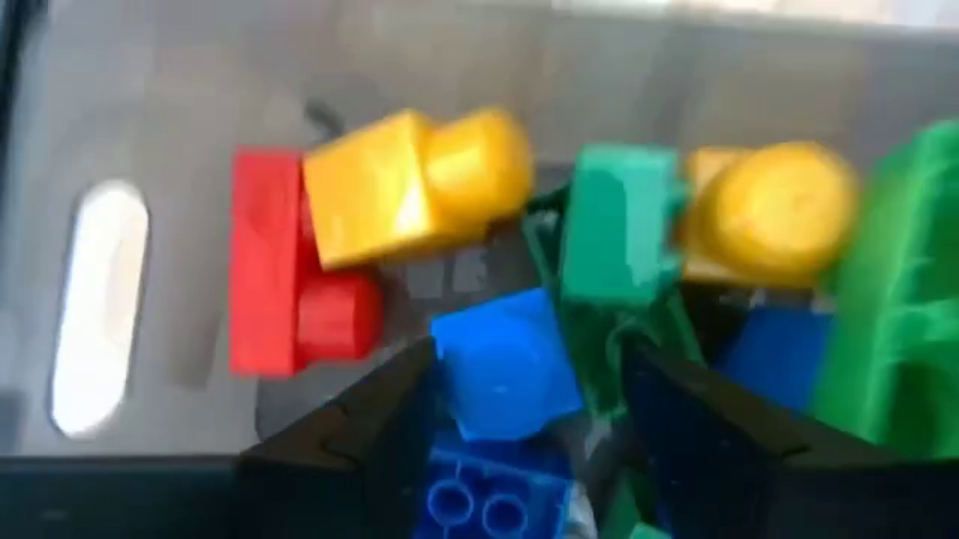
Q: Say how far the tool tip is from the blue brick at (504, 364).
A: ~0.8 cm.
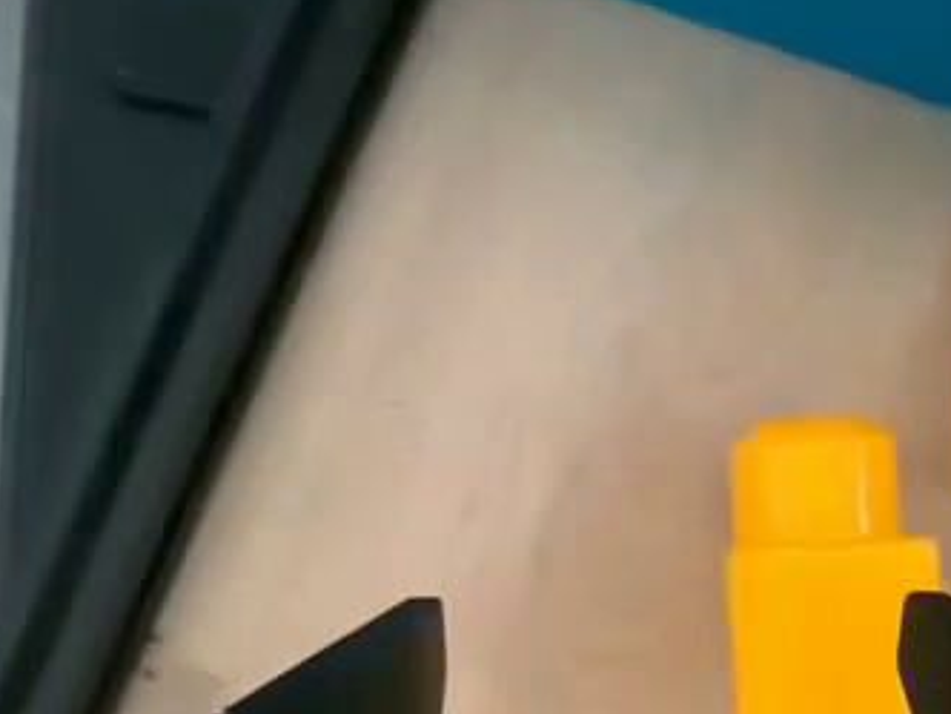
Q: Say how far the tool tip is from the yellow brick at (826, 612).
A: ~3.6 cm.
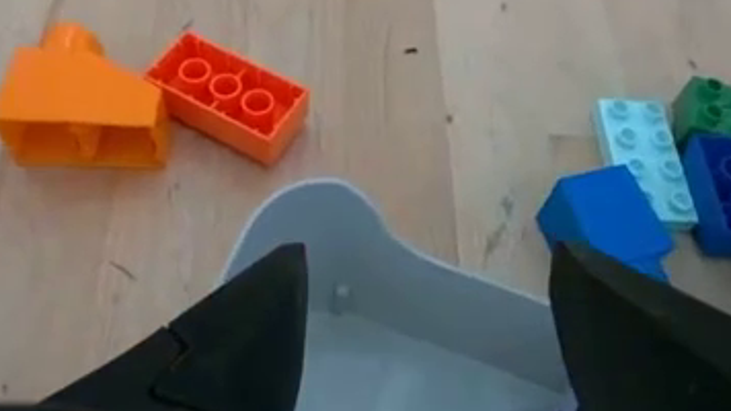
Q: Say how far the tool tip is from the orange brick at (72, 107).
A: ~19.5 cm.
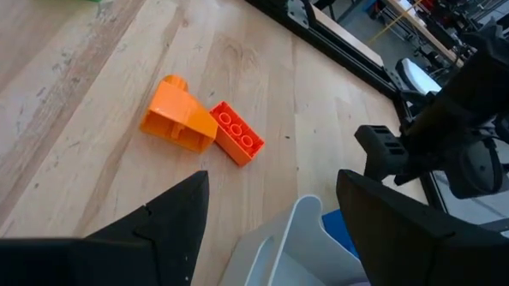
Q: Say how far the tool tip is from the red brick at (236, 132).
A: ~17.9 cm.
